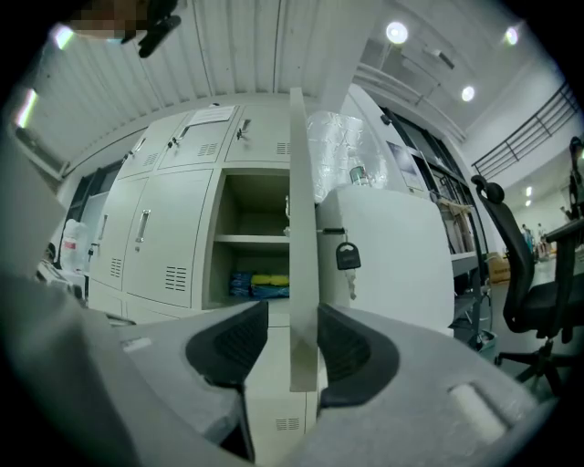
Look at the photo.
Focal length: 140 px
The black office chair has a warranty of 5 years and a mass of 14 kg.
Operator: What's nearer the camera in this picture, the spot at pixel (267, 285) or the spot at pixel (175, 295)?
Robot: the spot at pixel (175, 295)
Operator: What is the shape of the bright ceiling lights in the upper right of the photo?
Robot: The lights are round.
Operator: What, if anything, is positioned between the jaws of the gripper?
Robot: The edge of a pale door
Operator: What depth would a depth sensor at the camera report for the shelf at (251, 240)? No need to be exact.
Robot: 398 millimetres
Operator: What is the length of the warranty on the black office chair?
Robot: 5 years
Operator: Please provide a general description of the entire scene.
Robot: The photo shows an indoor workspace with pale metal storage cabinets, one of which is open and contains blue and yellow items on its lower level. A black office chair stands on the right, and lights are mounted on the pale ceiling. The jaws of a gripper extend into view from the bottom.
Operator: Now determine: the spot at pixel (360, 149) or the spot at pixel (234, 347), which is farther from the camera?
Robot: the spot at pixel (360, 149)
